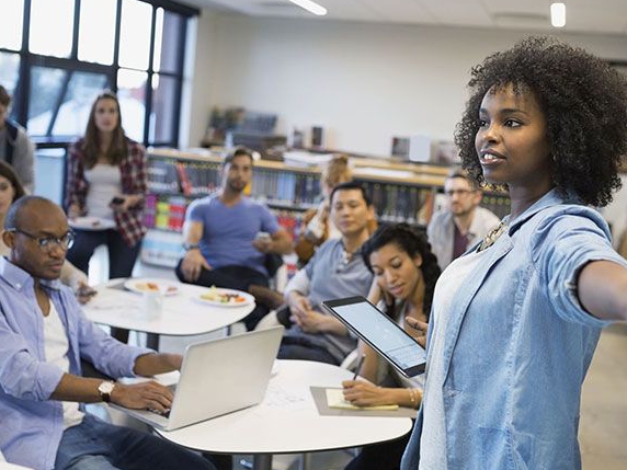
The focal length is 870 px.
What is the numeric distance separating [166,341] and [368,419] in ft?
11.1

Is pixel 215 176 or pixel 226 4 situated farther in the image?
pixel 226 4

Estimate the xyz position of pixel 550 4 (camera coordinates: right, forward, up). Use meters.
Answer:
(2.17, 7.87, 2.10)

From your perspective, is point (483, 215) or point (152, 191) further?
point (152, 191)

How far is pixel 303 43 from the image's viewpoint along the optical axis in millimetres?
11045

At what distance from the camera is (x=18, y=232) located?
2.70m

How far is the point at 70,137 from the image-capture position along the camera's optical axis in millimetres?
8579

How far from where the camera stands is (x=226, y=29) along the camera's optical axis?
1124cm

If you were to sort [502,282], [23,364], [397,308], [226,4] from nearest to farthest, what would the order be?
[502,282] < [23,364] < [397,308] < [226,4]

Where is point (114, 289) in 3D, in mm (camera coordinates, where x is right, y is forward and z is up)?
(-954, 4175, -263)

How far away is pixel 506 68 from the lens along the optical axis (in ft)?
5.24

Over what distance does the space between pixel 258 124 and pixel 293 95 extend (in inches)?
22.8

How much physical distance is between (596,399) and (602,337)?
1820mm

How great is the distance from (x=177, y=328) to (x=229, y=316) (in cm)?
35

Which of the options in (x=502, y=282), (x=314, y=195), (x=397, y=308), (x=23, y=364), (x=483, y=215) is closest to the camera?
(x=502, y=282)

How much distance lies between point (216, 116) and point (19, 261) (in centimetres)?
868

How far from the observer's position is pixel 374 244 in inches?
131

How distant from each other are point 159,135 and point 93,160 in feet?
16.3

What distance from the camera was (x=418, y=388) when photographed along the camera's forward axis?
2789 millimetres

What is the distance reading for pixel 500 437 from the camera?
145 cm

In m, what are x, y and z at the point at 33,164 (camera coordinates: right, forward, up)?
(-1.83, 5.69, 0.46)

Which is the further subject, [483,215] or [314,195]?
[314,195]

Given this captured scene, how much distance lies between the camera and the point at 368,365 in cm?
311
